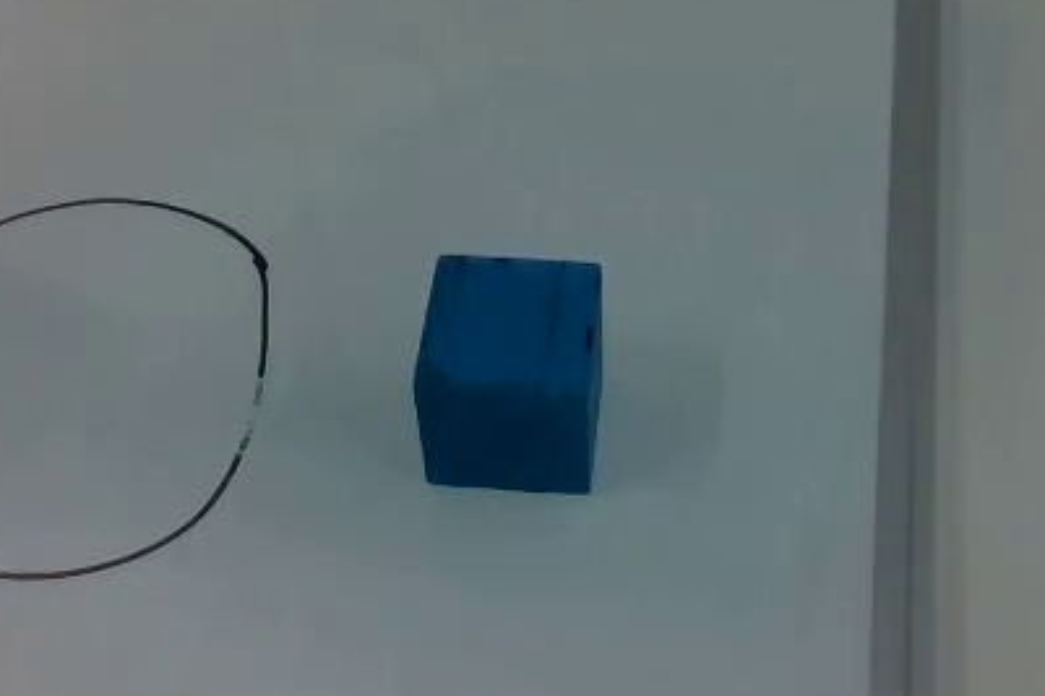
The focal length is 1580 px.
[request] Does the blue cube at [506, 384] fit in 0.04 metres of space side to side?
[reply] no
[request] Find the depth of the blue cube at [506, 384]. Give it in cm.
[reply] It's 42.8 centimetres away.
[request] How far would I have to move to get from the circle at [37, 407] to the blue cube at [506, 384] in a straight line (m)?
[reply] Looks like 0.162 metres.
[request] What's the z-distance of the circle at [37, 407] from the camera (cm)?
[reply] Approximately 49.5 centimetres.
